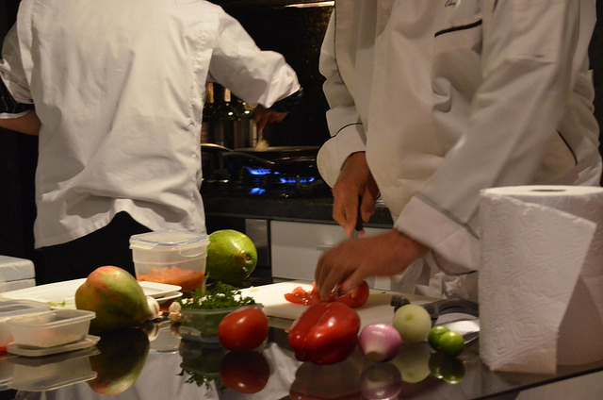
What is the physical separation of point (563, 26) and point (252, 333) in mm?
619

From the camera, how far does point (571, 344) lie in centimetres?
90

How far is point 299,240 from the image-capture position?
103 inches

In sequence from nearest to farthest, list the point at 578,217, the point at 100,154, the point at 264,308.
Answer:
the point at 578,217, the point at 264,308, the point at 100,154

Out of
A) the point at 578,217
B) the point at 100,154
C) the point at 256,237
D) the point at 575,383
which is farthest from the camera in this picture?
the point at 256,237

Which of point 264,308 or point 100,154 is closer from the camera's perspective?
point 264,308

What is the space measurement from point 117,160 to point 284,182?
85cm

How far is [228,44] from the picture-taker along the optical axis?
236cm

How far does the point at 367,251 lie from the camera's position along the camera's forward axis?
3.61 ft

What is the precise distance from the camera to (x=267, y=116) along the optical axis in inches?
106

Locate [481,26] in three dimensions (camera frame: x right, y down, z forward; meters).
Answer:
(0.29, -0.28, 1.24)

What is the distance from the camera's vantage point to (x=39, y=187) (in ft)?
7.42

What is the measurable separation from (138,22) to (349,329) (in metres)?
1.47

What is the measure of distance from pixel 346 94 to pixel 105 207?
84 cm

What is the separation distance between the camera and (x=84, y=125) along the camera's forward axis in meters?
2.17

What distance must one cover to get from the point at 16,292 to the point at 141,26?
3.34 feet

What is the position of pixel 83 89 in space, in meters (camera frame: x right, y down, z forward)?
(-0.61, -0.31, 2.17)

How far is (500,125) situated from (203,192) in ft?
6.56

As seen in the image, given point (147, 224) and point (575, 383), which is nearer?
point (575, 383)

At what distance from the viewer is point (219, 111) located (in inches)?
129

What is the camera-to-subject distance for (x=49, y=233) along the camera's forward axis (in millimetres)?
2203

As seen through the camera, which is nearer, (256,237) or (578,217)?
(578,217)

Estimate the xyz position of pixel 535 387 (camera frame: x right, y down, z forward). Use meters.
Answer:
(0.26, 0.21, 0.87)
